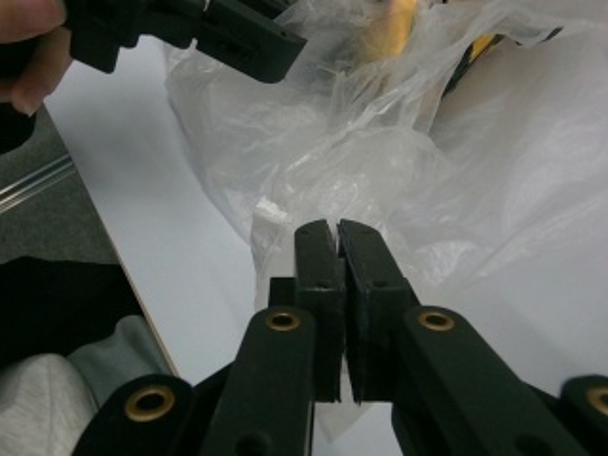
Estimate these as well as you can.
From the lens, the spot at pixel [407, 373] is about 7.1 centimetres away.
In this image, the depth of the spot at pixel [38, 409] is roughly 25.9 centimetres.
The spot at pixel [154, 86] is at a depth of 27.3 centimetres.
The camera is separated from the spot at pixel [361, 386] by 8.1 centimetres.
